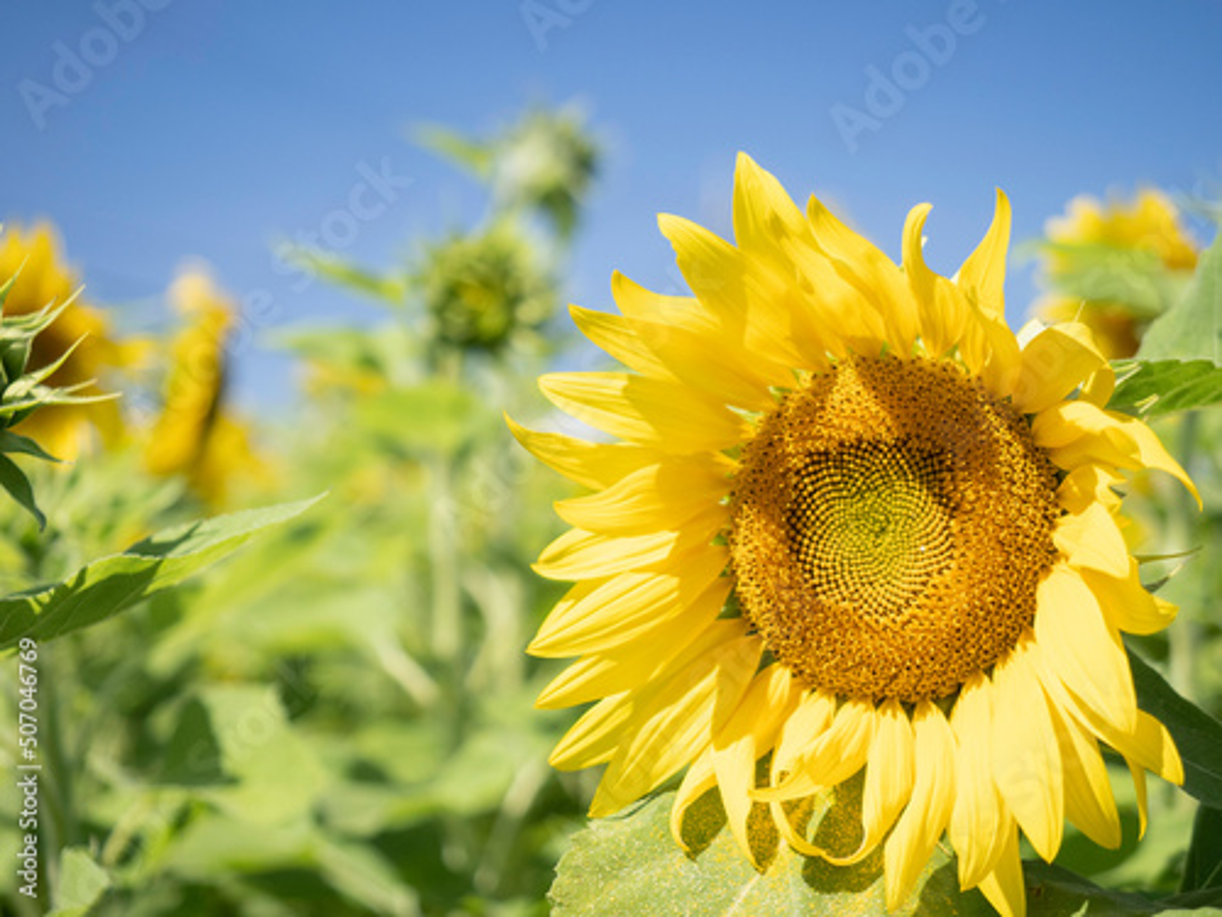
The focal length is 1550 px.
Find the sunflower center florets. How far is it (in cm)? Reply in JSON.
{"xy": [893, 529], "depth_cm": 43.7}
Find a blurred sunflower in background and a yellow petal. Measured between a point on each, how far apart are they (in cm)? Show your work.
Blurred sunflower in background: at (201, 399), depth ≈ 111.1 cm
Yellow petal: at (1027, 749), depth ≈ 38.9 cm
Offset in the image plane ≈ 41.5 cm
Depth offset = 111.1 - 38.9 = 72.2 cm
Distance = sqrt(offset in the image plane^2 + depth offset^2) = sqrt(41.5^2 + 72.2^2) = 83.3 cm
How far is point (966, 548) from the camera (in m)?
0.42
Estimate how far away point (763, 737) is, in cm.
42.2
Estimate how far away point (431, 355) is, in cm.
93.9
